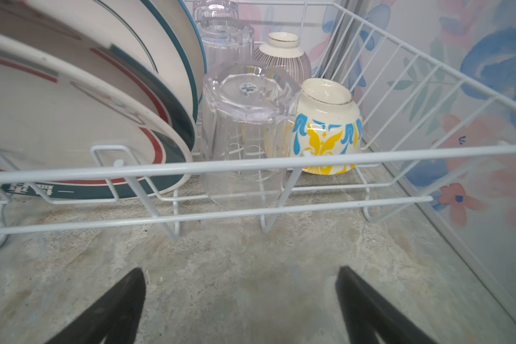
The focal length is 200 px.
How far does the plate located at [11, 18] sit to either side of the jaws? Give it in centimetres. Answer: left: 7.1
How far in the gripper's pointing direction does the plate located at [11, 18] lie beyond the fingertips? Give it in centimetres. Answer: 1.5
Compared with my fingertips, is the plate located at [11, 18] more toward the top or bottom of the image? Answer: top
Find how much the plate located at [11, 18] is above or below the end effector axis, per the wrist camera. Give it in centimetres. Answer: up: 9.8
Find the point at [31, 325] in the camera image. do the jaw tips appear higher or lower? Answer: higher
